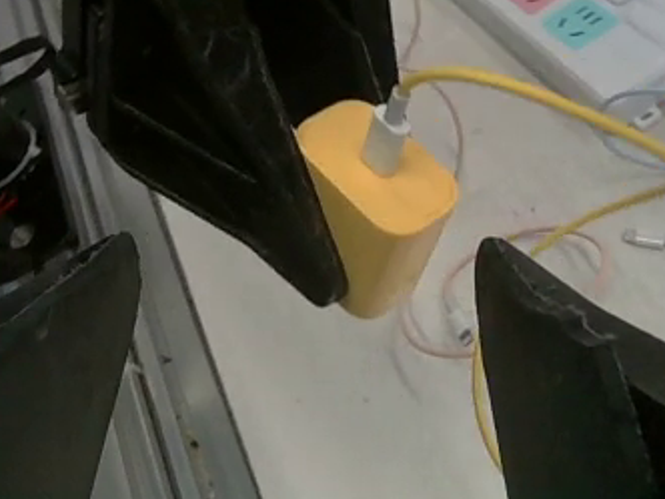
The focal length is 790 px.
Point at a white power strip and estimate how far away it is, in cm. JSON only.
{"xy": [593, 49], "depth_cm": 45.1}
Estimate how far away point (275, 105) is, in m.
0.193
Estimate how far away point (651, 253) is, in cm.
40.4
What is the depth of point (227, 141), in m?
0.204
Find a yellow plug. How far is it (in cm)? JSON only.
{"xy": [389, 209], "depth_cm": 19.1}
